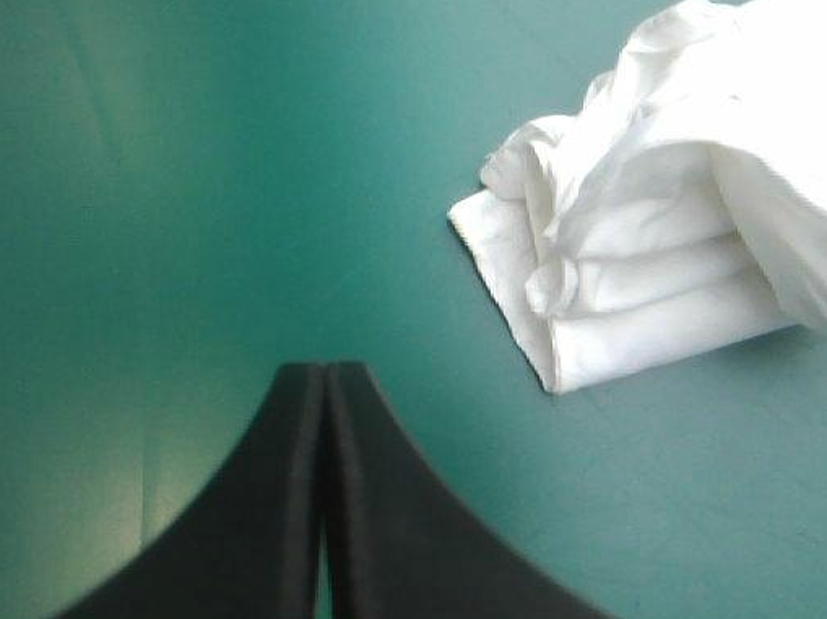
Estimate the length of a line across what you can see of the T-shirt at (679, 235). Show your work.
Real span ~ 13.6 cm
Opposite edges: (637, 29), (703, 352)
Span in pixels = sqrt((703 - 637)**2 + (352 - 29)**2) = 330 px
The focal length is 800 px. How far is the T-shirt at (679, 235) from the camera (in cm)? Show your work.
Distance = focal length * real span / span in pixels = 800 * 13.6 / 330 = 33.0 cm
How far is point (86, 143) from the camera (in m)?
0.412
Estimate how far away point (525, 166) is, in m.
0.354
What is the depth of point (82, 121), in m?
0.415
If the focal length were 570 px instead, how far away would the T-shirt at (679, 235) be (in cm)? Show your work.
Distance = focal length * real span / span in pixels = 570 * 13.6 / 330 = 23.5 cm
